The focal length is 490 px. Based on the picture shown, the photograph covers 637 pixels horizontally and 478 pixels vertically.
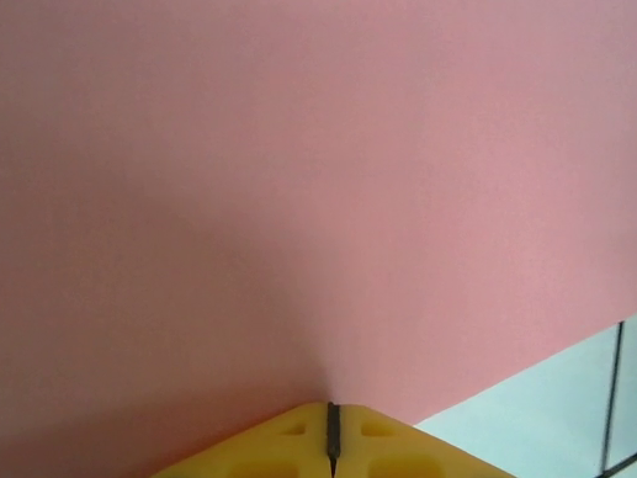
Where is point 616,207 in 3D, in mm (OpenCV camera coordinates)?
(91, -10, 147)

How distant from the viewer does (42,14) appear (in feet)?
0.20

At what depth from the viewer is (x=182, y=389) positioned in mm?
78

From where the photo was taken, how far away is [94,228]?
2.69 inches

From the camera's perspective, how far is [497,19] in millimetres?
108

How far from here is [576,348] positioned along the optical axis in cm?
14.4

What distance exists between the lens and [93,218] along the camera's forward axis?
68 mm

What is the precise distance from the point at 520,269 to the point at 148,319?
9.3cm

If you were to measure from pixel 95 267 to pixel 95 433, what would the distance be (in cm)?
2.5

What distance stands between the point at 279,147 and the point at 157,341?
3.7 cm

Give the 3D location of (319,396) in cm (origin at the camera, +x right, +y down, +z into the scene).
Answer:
(0.0, 3.0, 9.3)

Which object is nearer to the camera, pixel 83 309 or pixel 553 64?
pixel 83 309

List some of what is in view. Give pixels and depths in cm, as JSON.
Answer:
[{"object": "pink sheet", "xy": [304, 163], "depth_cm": 8.5}]

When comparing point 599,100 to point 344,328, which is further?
point 599,100

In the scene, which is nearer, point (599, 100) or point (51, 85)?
point (51, 85)

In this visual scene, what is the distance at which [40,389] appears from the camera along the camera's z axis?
0.07 m

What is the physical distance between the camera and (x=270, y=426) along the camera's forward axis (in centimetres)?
8.0
